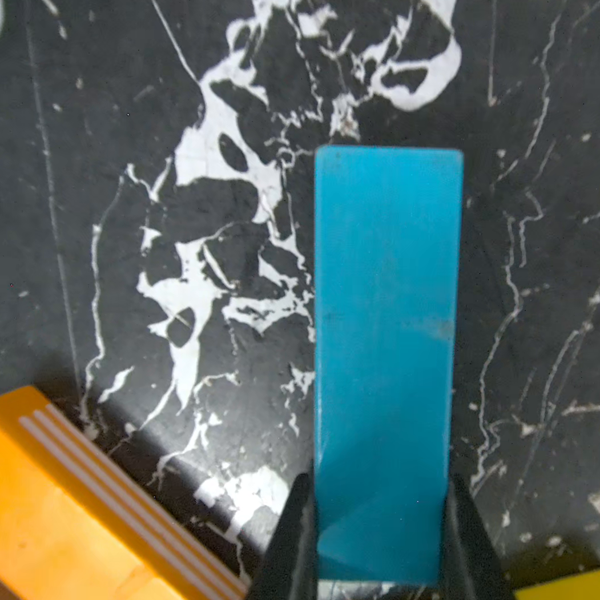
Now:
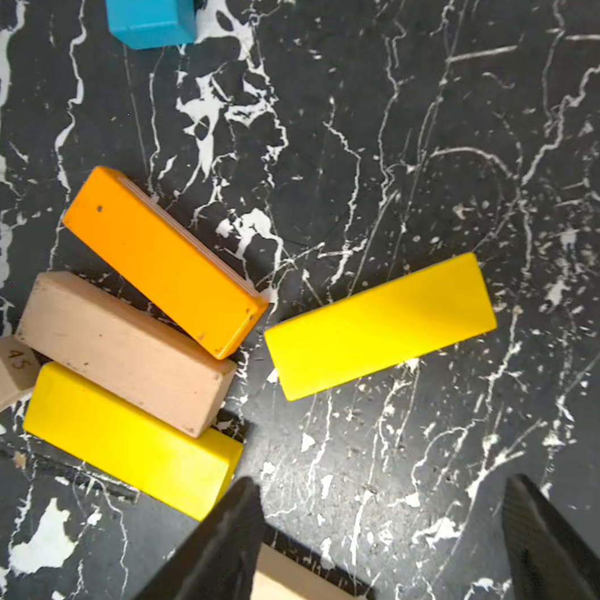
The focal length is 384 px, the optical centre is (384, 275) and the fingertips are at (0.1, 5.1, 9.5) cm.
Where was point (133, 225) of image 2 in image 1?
[39, 516]
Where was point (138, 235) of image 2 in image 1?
[47, 536]
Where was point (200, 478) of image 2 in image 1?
out of view
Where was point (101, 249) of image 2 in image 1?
out of view
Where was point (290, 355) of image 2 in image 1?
out of view
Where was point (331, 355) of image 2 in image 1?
out of view
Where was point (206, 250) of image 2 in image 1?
[174, 531]
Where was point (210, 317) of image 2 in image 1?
out of view
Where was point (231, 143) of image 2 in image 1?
[230, 357]
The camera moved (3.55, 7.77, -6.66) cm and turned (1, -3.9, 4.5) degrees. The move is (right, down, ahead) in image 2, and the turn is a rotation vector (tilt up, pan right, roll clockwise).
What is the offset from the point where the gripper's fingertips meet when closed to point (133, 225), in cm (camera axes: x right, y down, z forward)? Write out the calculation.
In image 1: (39, 516)
Lens distortion: small
Without the rotation = (39, 516) rotated by (-1, 3.9, -4.5) degrees = (99, 536)
Parallax in y = 536 − 225 = 311 px
Pixels from centre = 536 − 275 = 261 px
Depth = (focal length × move down − pixels from centre × move ahead) ÷ parallax = (384 × 7.77 − 261 × (-6.66)) ÷ 311 = (2983.68 − (-1738.26)) ÷ 311 = 4721.94 ÷ 311 = 15.2 cm
Right of the camera = (x − centre x) × depth ÷ focal length = (133 − 384) × 15.2 ÷ 384 = -9.9 cm
Down from the camera = (y − centre y) × depth ÷ focal length = (225 − 275) × 15.2 ÷ 384 = -2.0 cm
From the fingertips = (right, down, depth) − fingertips = (-9.9, -2.0, 15.2) − (0.1, 5.1, 9.5) = (-10.0, -7.1, 5.7) cm
Between the fingers? no
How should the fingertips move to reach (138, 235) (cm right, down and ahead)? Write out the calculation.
In image 1: (47, 536)
Lens distortion: small
Without the rotation = (47, 536) rotated by (-1, 3.9, -4.5) degrees = (107, 555)
Parallax in y = 555 − 235 = 320 px
Pixels from centre = 555 − 275 = 280 px
Depth = (focal length × move down − pixels from centre × move ahead) ÷ parallax = (384 × 7.77 − 280 × (-6.66)) ÷ 320 = (2983.68 − (-1864.8)) ÷ 320 = 4848.48 ÷ 320 = 15.2 cm
Right of the camera = (x − centre x) × depth ÷ focal length = (138 − 384) × 15.2 ÷ 384 = -9.7 cm
Down from the camera = (y − centre y) × depth ÷ focal length = (235 − 275) × 15.2 ÷ 384 = -1.6 cm
From the fingertips = (right, down, depth) − fingertips = (-9.7, -1.6, 15.2) − (0.1, 5.1, 9.5) = (-9.8, -6.7, 5.7) cm
Between the fingers? no
